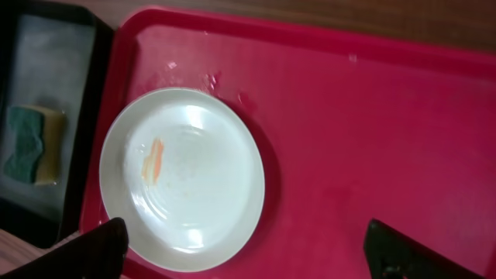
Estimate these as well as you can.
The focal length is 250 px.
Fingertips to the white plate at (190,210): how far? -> 190 mm
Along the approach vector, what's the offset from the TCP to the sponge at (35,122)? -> 199 mm
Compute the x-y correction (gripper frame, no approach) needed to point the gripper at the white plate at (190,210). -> left by 60 mm, down by 111 mm
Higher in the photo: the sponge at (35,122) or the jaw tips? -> the sponge at (35,122)
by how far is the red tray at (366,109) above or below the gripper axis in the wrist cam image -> up by 1 mm
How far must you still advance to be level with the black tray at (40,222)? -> 174 mm
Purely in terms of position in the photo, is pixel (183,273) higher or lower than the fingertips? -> lower
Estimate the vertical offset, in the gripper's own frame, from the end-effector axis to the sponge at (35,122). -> down by 33 mm
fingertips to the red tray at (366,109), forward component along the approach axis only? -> 145 mm
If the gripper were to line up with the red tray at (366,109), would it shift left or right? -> right
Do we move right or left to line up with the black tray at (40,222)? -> left
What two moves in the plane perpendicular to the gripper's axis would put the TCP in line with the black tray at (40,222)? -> left by 266 mm, down by 161 mm
